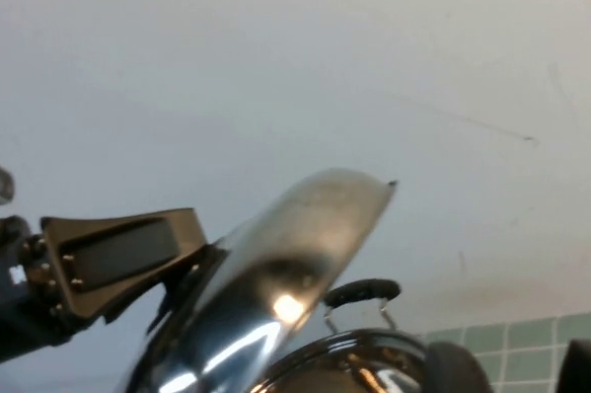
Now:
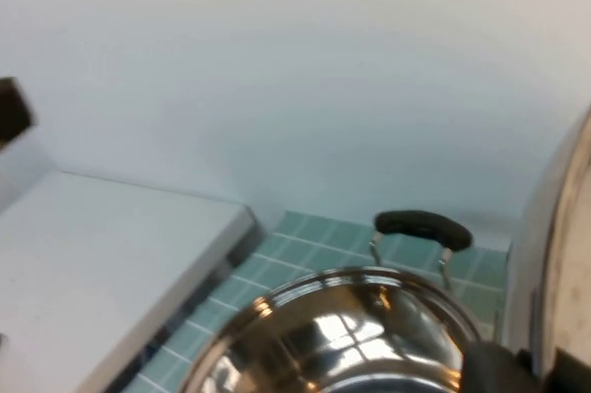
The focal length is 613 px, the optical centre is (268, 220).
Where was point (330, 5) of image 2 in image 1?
[243, 147]
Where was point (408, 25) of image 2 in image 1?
[303, 147]
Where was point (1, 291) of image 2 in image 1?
out of view
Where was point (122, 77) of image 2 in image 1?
hidden
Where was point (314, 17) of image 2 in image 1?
[233, 160]
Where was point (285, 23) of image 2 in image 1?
[211, 171]
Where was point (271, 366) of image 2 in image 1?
out of view
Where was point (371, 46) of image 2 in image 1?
[280, 170]
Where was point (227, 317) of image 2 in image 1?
out of view
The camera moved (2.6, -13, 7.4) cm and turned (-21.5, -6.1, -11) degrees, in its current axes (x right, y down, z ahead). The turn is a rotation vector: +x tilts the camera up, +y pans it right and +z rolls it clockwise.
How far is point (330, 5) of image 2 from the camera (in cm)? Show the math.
Match in image 1: (243, 147)
Lens distortion: small
Without the rotation = (243, 147) rotated by (21.5, 6.1, 11) degrees = (350, -107)
Shift in y = -107 − 5 = -112 px
Pixels from centre = -107 − 220 = -327 px
Depth = (focal length × move down − pixels from centre × move ahead) ÷ shift = (613 × (-13) − (-327) × 7.4) ÷ (-112) = (-7969 − (-2419.8)) ÷ (-112) = -5549.2 ÷ (-112) = 49.5 cm
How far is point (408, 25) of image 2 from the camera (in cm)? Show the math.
Match in image 1: (303, 147)
Lens distortion: small
Without the rotation = (303, 147) rotated by (21.5, 6.1, 11) degrees = (418, -95)
Shift in y = -95 − 25 = -120 px
Pixels from centre = -95 − 220 = -315 px
Depth = (focal length × move down − pixels from centre × move ahead) ÷ shift = (613 × (-13) − (-315) × 7.4) ÷ (-120) = (-7969 − (-2331)) ÷ (-120) = -5638 ÷ (-120) = 47.0 cm
